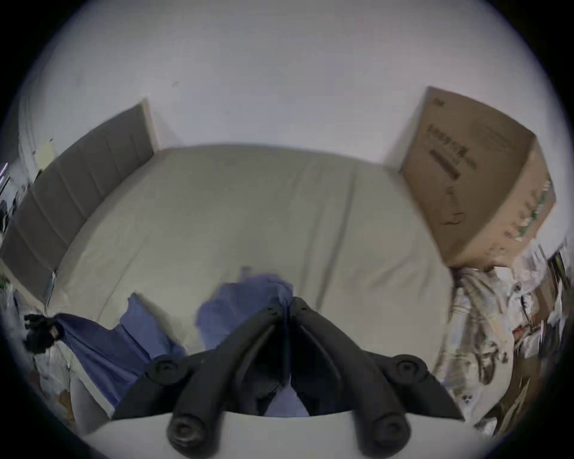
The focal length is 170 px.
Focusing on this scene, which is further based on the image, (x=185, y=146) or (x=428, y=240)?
(x=185, y=146)

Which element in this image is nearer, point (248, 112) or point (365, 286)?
point (365, 286)

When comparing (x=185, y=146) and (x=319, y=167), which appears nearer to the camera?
(x=319, y=167)

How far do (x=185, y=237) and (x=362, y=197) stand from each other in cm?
58.0

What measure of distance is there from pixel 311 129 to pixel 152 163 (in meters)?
0.879

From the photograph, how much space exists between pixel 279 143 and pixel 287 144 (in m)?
0.042

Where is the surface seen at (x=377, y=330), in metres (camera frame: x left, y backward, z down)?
(-0.187, -0.279, 0.208)

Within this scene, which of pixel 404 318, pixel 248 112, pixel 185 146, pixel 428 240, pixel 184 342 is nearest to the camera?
pixel 184 342

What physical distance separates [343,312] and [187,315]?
1.035 ft

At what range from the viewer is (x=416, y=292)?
33.0 centimetres

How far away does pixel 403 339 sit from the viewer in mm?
259

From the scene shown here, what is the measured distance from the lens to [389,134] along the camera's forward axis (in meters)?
0.642

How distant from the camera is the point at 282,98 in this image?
61.8cm

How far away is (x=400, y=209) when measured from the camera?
54.0 centimetres

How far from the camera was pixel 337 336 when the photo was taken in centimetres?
6.5

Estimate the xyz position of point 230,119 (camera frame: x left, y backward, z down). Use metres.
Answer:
(0.286, -0.711, -0.560)

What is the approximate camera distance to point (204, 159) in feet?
2.302

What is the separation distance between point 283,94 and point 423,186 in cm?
72.5

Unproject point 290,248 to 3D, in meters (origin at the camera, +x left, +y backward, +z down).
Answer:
(-0.008, -0.404, 0.044)

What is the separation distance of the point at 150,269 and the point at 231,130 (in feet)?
2.470

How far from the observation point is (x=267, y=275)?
0.353 metres

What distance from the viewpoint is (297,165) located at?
2.223ft

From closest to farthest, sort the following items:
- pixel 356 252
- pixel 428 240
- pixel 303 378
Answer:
pixel 303 378 < pixel 356 252 < pixel 428 240
